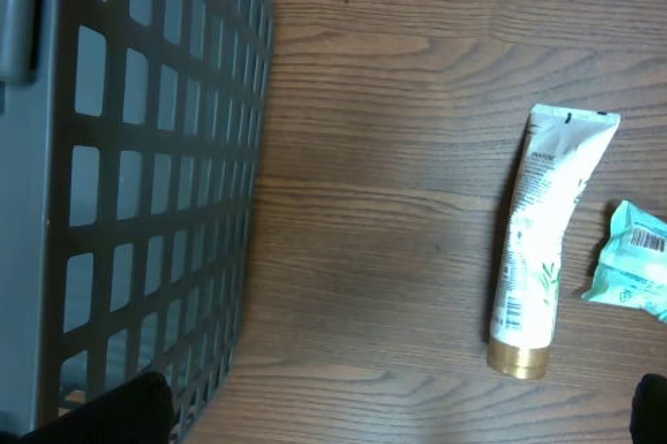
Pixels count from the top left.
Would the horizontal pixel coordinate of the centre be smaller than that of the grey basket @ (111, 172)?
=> no
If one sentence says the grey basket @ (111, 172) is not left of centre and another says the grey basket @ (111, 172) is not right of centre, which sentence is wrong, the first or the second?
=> the first
